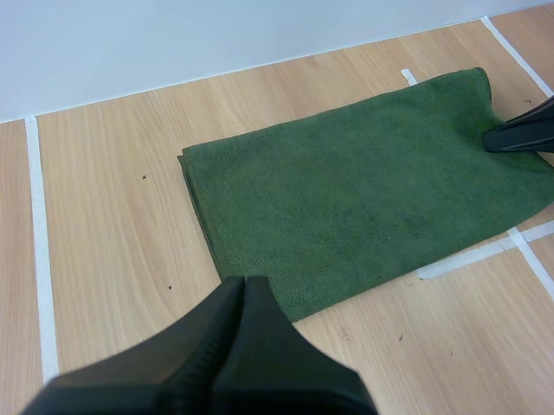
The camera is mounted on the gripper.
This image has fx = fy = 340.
Let me know the depth of pixel (459, 67).
[a] 43.9 centimetres
[b] 24.9 centimetres
[c] 14.1 centimetres
[d] 77.5 centimetres
-> [a]
Report the depth value at pixel (293, 180).
[a] 35.0 centimetres
[b] 19.0 centimetres
-> [a]
hey which is further back, pixel (453, 162) or pixel (509, 32)
[a] pixel (453, 162)
[b] pixel (509, 32)
-> [b]
dist pixel (453, 162) to pixel (293, 180)?
[a] 17.4 centimetres
[b] 9.0 centimetres
-> [a]
depth check: pixel (512, 223) beyond pixel (58, 323)?
[a] No
[b] Yes
-> [b]
How much distance separates the camera from pixel (488, 163)?
[a] 36.1 centimetres
[b] 54.9 centimetres
-> [a]
